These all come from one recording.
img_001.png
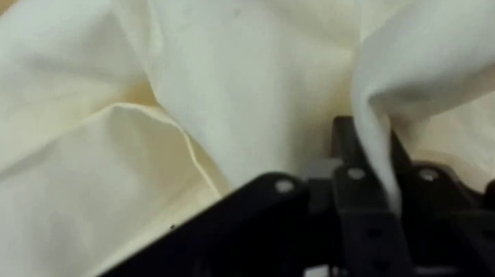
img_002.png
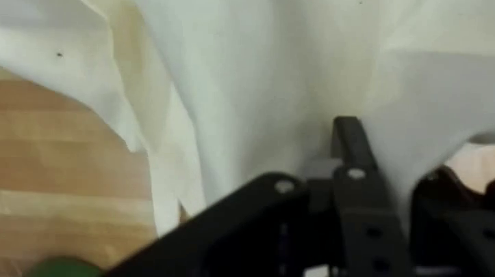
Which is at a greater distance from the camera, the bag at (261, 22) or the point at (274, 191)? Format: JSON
{"answer": "bag at (261, 22)"}

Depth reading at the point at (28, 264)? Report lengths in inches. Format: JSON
{"answer_in": 19.4}

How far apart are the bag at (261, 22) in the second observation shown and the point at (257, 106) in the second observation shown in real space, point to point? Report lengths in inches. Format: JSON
{"answer_in": 1.2}

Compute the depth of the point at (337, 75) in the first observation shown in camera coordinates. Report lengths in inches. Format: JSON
{"answer_in": 6.9}

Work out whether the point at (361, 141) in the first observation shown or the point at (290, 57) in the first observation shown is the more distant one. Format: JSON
{"answer": "point at (290, 57) in the first observation shown"}

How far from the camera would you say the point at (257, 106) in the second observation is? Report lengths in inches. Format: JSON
{"answer_in": 7.2}

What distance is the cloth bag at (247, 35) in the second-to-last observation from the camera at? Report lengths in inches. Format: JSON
{"answer_in": 7.0}

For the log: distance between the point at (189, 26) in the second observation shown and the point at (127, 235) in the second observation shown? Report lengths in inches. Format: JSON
{"answer_in": 11.5}

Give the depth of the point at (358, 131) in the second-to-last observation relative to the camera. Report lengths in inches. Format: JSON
{"answer_in": 5.8}

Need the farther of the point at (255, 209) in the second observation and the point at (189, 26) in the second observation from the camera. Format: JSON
{"answer": "point at (189, 26) in the second observation"}

